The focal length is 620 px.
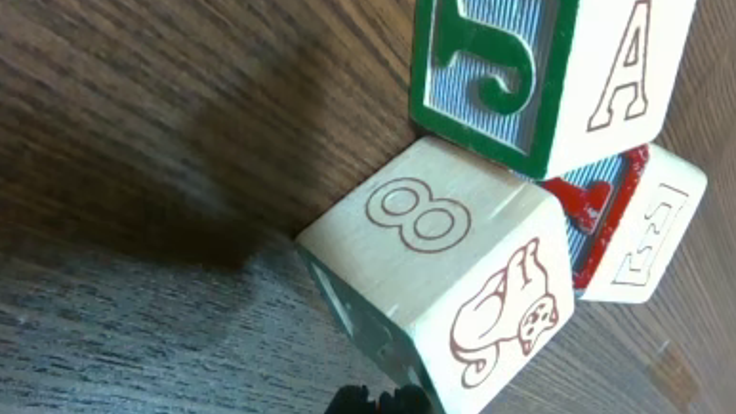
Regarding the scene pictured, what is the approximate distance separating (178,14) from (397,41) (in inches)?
1.40

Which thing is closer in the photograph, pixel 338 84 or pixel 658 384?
pixel 338 84

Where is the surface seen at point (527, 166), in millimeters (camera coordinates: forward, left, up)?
(87, -23, 6)

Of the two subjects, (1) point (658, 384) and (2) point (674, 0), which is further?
(1) point (658, 384)

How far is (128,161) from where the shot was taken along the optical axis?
79 mm

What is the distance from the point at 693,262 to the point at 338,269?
18.4cm

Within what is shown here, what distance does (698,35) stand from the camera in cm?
15.8

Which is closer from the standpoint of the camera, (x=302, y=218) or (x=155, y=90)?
(x=155, y=90)

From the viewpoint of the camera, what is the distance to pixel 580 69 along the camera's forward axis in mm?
79

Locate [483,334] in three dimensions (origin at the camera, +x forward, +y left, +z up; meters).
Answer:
(0.089, -0.017, -0.018)

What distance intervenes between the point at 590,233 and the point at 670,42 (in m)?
0.035

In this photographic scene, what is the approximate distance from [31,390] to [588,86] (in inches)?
3.34

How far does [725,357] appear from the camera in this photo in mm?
312

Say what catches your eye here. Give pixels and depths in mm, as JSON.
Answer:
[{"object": "red-edged cube", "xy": [637, 222], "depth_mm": 109}]

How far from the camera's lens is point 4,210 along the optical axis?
7.2cm

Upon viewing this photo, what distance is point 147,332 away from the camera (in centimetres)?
9.2

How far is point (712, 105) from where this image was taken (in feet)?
0.592

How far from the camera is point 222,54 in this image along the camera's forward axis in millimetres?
81
